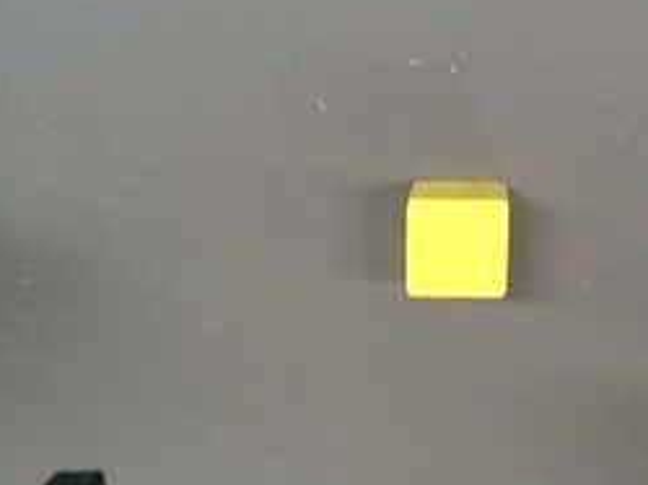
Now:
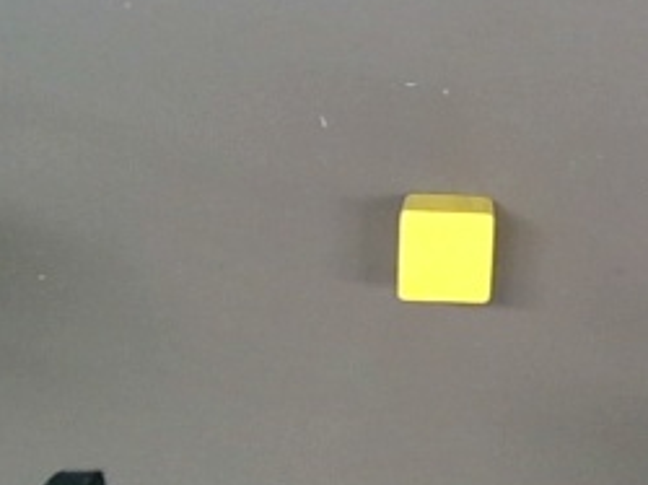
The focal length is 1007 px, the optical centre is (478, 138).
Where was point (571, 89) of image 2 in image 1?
[589, 62]
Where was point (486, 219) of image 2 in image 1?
[500, 206]
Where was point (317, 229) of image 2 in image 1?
[318, 221]
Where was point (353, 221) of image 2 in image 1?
[357, 211]
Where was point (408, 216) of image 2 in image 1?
[415, 205]
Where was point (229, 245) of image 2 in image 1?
[224, 240]
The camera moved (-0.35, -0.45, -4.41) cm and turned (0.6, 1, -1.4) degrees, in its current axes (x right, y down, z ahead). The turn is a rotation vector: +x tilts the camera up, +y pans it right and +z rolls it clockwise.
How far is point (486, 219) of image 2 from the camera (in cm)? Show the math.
Match in image 1: (500, 206)
Lens distortion: small
With the camera's turn undone = (500, 206) rotated by (-0.6, -1, 1.4) degrees = (481, 217)
Parallax in x = 481 - 486 = -5 px, too small to triangulate
Depth ≈ 52.9 cm
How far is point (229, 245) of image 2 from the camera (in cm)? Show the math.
Match in image 1: (224, 240)
Lens distortion: small
With the camera's turn undone = (224, 240) rotated by (-0.6, -1, 1.4) degrees = (202, 245)
Parallax in x = 202 - 229 = -27 px
Pixels from centre = 202 - 478 = -276 px
Depth = (focal length × move right - pixels from centre × move ahead) / parallax = (1007 × (-0.35) - (-276) × (-4.41)) / (-27) = (-352.45 - 1217.16) / (-27) = -1569.61 / (-27) = 58.1 cm
